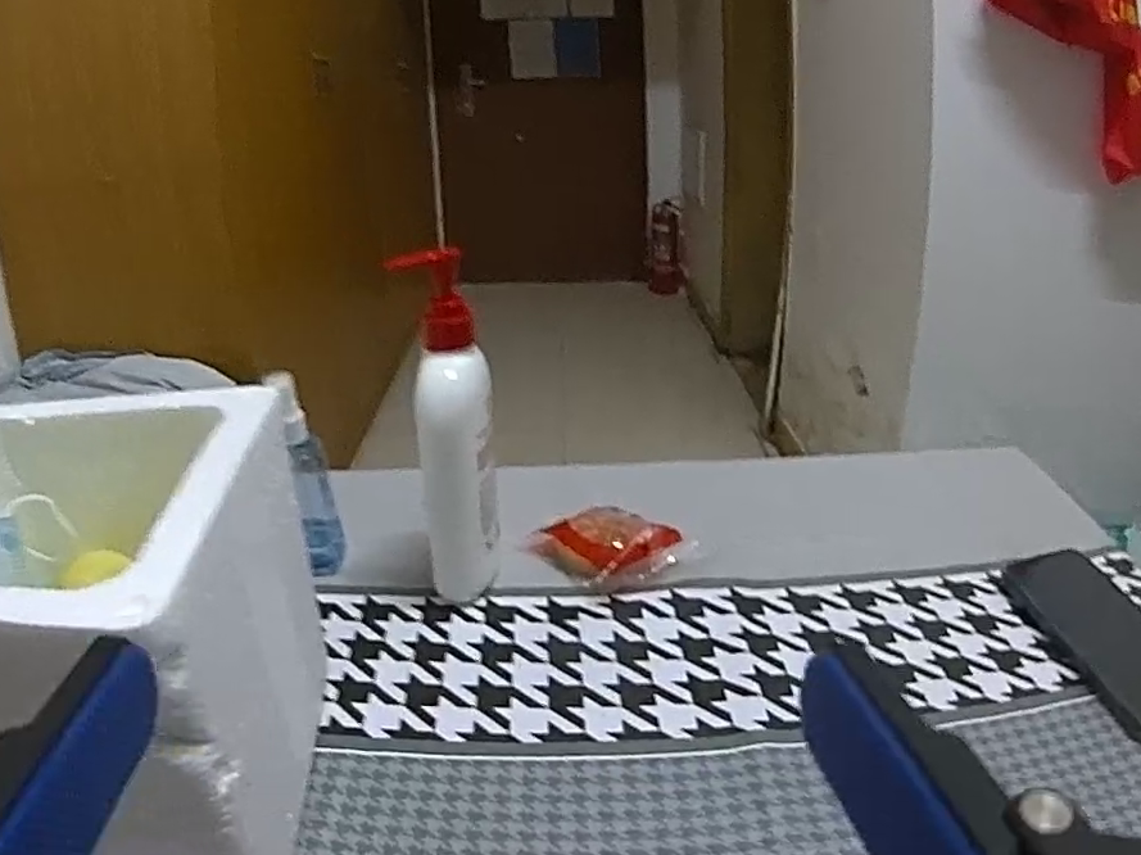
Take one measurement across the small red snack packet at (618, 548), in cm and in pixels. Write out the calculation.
True span ~ 8.2 cm
Edge pixels: (546, 527), (672, 564)
Span in pixels = sqrt((672 - 546)**2 + (564 - 527)**2) = 131 px
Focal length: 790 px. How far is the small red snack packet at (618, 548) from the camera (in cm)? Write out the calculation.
Depth = focal length * true span / span in pixels = 790 * 8.2 / 131 = 49.5 cm
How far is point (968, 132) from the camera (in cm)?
110.0
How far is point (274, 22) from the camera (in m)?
1.56
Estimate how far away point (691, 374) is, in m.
2.77
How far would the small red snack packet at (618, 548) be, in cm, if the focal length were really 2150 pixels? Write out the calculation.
Depth = focal length * true span / span in pixels = 2150 * 8.2 / 131 = 134.6 cm
